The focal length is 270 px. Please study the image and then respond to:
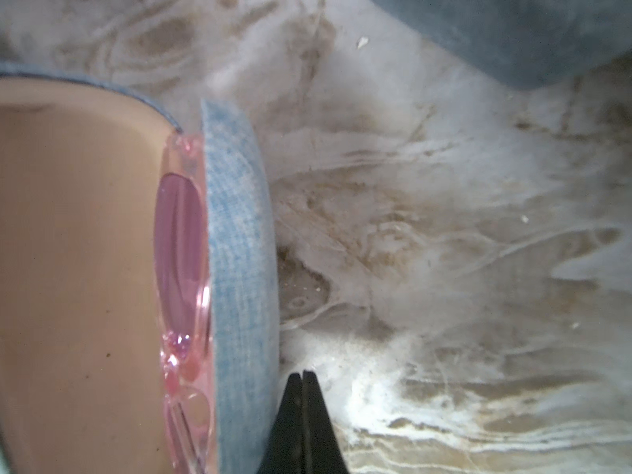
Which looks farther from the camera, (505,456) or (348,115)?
(505,456)

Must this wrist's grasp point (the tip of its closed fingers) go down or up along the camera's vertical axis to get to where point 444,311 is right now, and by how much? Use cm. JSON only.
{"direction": "up", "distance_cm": 2.4}

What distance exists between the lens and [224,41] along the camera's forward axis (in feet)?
0.306

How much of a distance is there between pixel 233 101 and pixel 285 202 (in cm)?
4.0

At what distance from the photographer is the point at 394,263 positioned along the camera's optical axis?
10.2 cm

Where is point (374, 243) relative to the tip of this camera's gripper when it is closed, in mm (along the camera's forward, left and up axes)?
(6, -26, 48)

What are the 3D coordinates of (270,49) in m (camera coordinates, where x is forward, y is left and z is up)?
(0.092, 0.016, 0.061)

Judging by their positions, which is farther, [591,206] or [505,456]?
[505,456]

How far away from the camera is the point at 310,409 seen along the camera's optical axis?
7.5 cm

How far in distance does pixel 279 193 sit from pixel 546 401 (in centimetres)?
12.5

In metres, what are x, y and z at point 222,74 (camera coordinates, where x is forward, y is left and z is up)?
(0.096, 0.035, 0.056)

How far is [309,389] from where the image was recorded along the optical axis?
8.4 centimetres

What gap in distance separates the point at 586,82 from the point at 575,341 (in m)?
0.079

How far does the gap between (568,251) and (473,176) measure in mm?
39

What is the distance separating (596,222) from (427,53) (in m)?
0.073

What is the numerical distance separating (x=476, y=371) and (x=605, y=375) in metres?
0.041

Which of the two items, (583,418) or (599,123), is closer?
(599,123)

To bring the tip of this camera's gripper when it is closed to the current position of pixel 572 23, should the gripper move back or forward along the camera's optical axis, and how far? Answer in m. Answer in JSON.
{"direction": "back", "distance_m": 0.042}

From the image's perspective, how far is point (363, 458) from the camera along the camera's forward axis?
12.6 centimetres

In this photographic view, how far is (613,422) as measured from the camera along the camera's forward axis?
0.103 metres

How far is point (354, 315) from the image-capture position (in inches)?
4.33

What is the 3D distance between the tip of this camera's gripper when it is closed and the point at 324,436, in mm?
29

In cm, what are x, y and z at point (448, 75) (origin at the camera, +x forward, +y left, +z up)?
(8.6, -4.1, 4.7)

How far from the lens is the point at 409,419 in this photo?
0.117 metres

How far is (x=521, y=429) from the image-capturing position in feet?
0.361
